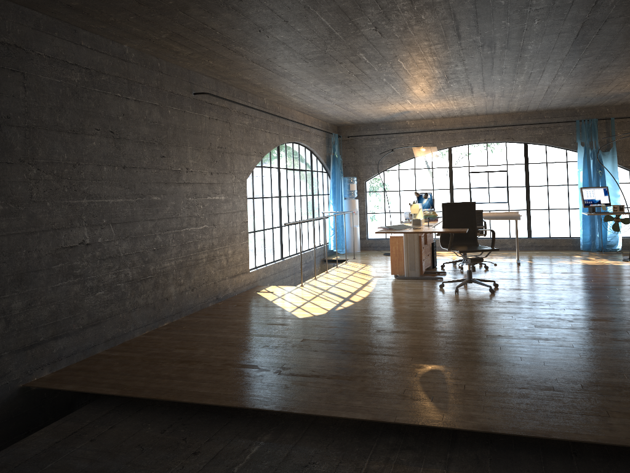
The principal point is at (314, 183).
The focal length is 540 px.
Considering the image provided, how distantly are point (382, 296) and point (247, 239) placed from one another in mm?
1869

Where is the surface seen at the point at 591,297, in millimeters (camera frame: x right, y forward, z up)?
(2865, 5625, -1181)

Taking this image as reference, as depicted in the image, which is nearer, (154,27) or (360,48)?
(154,27)

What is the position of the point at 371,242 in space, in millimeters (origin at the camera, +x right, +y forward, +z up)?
(1131, 10791, -1177)

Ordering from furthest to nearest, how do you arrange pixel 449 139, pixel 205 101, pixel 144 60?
pixel 449 139 > pixel 205 101 > pixel 144 60

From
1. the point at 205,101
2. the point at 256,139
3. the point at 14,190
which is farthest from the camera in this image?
the point at 256,139

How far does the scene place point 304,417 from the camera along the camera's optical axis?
10.1 feet

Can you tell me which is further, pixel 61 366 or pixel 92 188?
pixel 92 188

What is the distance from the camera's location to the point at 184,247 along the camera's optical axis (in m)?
5.46

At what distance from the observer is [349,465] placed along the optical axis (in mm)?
2520

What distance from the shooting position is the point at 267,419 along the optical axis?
3.06 meters

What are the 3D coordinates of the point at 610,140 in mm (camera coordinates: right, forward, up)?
(5157, 9473, 749)

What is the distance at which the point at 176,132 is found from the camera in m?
5.41

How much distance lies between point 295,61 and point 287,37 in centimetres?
88

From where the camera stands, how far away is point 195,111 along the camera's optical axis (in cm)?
577

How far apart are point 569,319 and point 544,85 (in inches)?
146

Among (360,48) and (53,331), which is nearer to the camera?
(53,331)

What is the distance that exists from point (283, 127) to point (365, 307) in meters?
3.51

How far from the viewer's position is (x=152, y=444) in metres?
2.80

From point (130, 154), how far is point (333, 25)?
6.73 feet

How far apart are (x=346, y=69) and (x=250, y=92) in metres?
1.62

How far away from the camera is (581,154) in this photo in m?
9.50

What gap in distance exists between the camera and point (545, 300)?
5581mm
